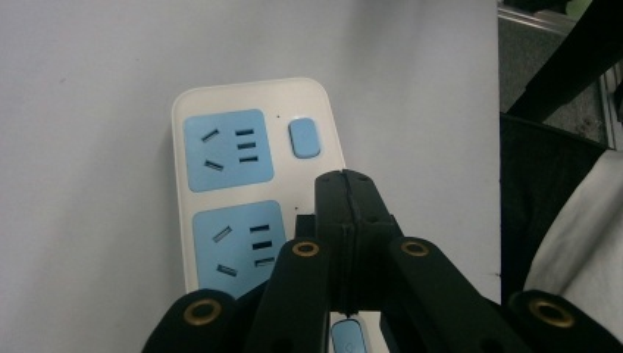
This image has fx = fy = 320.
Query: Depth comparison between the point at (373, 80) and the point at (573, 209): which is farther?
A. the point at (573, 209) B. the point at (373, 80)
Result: A
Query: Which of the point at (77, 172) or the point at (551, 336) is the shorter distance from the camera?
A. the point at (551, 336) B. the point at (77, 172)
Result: A
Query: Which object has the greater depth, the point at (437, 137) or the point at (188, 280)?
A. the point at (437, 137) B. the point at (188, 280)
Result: A
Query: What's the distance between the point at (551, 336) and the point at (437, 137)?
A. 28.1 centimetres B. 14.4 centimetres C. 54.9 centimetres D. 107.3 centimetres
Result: B
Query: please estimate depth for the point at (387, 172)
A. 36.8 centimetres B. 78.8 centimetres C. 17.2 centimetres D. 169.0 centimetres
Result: C
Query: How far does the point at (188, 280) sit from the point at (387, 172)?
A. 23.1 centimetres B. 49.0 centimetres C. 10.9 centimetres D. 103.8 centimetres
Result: C
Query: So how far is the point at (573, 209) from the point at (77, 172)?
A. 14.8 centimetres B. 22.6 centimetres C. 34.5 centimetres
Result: C
